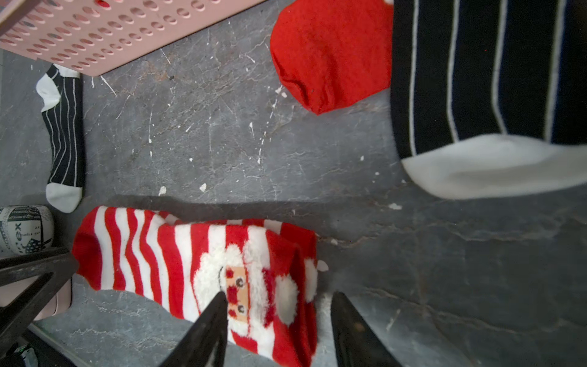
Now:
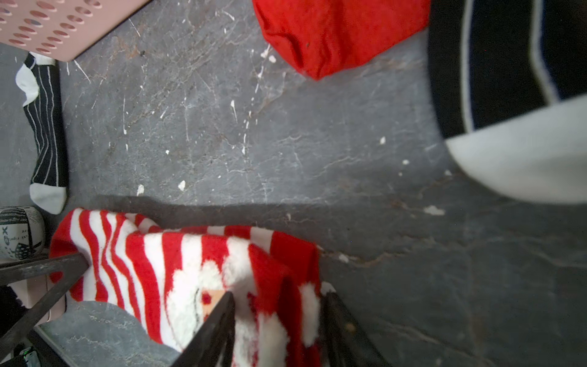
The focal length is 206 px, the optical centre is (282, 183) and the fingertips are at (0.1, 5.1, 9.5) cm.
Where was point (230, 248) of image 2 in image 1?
[249, 234]
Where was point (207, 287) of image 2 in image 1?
[230, 264]
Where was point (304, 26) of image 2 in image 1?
[310, 78]
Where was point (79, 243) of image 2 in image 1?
[101, 237]
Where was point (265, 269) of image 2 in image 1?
[278, 248]
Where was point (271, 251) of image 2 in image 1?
[281, 235]
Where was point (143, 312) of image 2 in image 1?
[166, 292]
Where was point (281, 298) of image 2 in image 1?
[291, 266]
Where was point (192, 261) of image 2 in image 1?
[217, 246]
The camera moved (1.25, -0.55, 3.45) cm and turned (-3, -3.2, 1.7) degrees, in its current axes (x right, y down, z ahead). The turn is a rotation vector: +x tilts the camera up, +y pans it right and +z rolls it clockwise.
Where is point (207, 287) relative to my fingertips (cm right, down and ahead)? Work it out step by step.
Same point in image 1: (230, 264)
Lens distortion: small
Corrected for the turn = (230, 264) rotated by (3, 3.2, -1.7) degrees = (245, 252)
Shift in x = 245 − 207 = 38 px
Pixels from centre = 245 − 282 = -37 px
Depth = (focal length × move right − pixels from centre × move ahead) / shift = (206 × 1.25 − (-37) × 3.45) / 38 = (257.5 − (-127.65)) / 38 = 385.15 / 38 = 10.1 cm
Right of the camera ≈ -3.7 cm
Down from the camera ≈ 4.8 cm
Offset = (right, down, depth) − fingertips = (-3.7, 4.8, 10.1) − (0.1, 5.1, 9.5) = (-3.8, -0.3, 0.6) cm
Between the fingers? maybe
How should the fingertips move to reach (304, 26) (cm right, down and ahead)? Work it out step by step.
Same point in image 1: (310, 78)
Lens distortion: small
Corrected for the turn = (310, 78) rotated by (3, 3.2, -1.7) degrees = (319, 62)
Shift in y = 62 − 26 = 36 px
Pixels from centre = 62 − 183 = -121 px
Depth = (focal length × move down − pixels from centre × move ahead) / shift = (206 × (-0.55) − (-121) × 3.45) / 36 = (-113.3 − (-417.45)) / 36 = 304.15 / 36 = 8.4 cm
Right of the camera ≈ 0.9 cm
Down from the camera ≈ -6.0 cm
Offset = (right, down, depth) − fingertips = (0.9, -6.0, 8.4) − (0.1, 5.1, 9.5) = (0.8, -11.1, -1.1) cm
Between the fingers? no
